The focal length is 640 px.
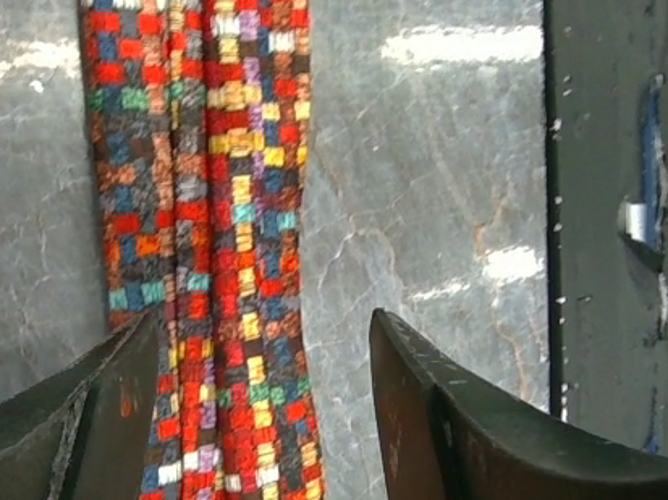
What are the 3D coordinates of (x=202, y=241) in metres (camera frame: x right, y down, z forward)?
(-0.040, -0.002, 0.192)

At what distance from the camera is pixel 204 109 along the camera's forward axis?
0.624 ft

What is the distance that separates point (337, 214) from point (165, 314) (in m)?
0.070

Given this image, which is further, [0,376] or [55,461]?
[0,376]

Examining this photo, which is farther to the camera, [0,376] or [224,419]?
[224,419]

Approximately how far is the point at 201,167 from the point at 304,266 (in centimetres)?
5.2

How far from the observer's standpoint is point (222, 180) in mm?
189

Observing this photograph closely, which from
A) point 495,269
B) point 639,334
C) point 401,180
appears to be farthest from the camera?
point 639,334

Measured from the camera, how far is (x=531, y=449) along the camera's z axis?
7.6 centimetres

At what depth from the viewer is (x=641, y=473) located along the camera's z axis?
2.52 inches

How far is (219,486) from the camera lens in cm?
20.4

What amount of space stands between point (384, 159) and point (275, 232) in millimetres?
55

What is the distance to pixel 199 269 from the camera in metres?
0.193

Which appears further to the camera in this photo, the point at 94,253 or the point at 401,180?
the point at 401,180

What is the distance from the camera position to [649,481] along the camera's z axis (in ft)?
0.144

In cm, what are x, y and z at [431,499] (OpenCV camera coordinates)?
(1.4, 3.7, 9.5)

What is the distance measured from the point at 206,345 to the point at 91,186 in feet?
0.196

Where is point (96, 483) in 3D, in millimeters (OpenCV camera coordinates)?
(-35, 35, 91)

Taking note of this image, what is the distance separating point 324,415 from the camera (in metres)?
0.229

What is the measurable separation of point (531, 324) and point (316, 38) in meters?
0.154

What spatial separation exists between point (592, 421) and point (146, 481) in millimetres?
216

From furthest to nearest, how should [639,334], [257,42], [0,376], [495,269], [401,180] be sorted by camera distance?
[639,334]
[495,269]
[401,180]
[257,42]
[0,376]

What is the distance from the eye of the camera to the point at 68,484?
0.079 m
